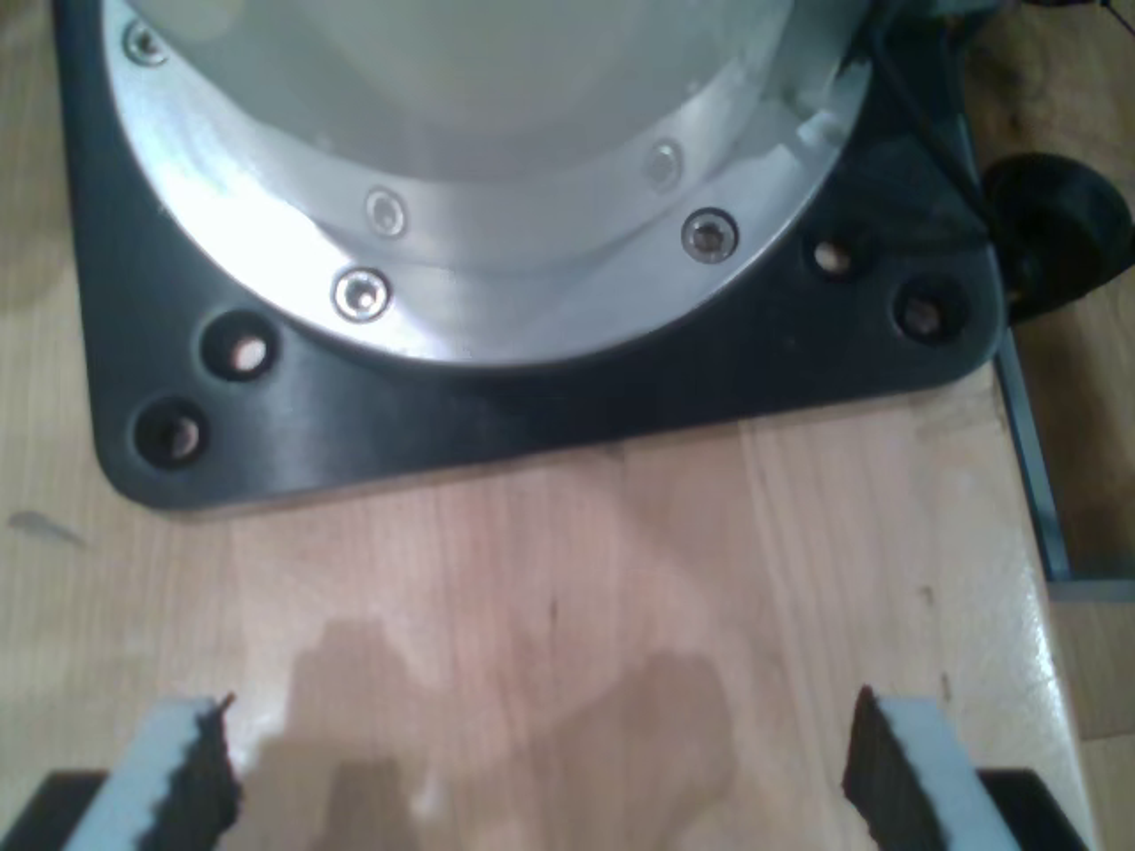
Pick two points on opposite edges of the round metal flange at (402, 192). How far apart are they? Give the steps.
True span ≈ 9.9 cm
Endpoints: (144, 170), (786, 227)
Span in the image = √((786 − 144)² + (227 − 170)²) = 645 px
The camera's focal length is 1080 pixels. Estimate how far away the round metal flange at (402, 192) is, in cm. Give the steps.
Depth = focal length × true span ÷ span in the image = 1080 × 9.9 ÷ 645 = 16.6 cm
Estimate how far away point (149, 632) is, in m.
0.173
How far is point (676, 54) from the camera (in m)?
0.125
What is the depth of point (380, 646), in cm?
17.2
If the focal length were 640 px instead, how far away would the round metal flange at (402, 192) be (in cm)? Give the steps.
Depth = focal length × true span ÷ span in the image = 640 × 9.9 ÷ 645 = 9.8 cm
